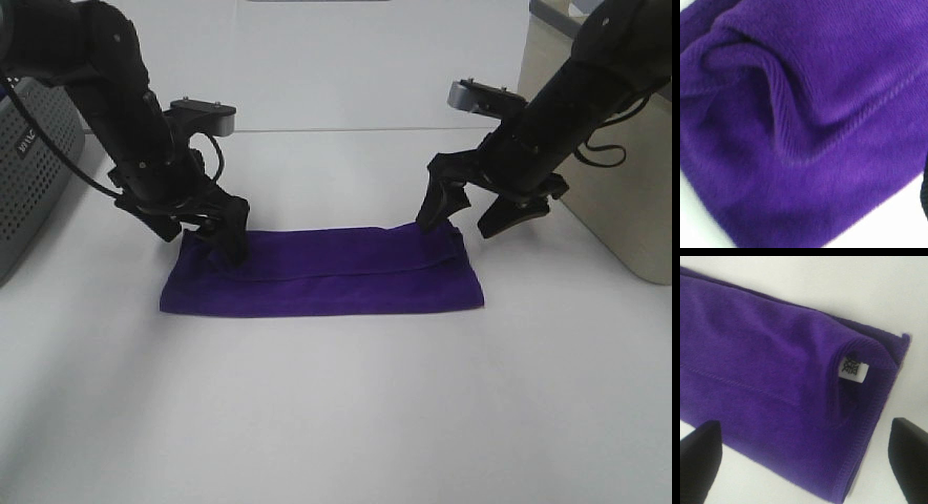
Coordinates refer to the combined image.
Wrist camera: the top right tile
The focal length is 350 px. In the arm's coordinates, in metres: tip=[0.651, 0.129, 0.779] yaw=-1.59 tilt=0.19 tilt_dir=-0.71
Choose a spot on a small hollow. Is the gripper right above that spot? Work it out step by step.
Small hollow: at (751, 82)
Where the gripper would land: (774, 127)
Gap right in the image ≈ -0.010 m
Gap up in the image ≈ 0.019 m
Image right, in the arm's axes = (cos(yaw), sin(yaw)) = (cos(-1.59), sin(-1.59)) = (-0.019, -1.000)
Image up, in the arm's axes = (-sin(yaw), cos(yaw)) = (1.000, -0.019)
Move = gap right × image right + gap up × image up = -0.010 × (-0.019, -1.000) + 0.019 × (1.000, -0.019) = (0.019, 0.010) m
Target = tip + move = (0.651, 0.129) + (0.019, 0.010) = (0.670, 0.139) m
Length of the move = √(0.019² + 0.010²) = 0.021 m
Lined up (within 0.02 m)? 0.021 ≥ 0.02, so no
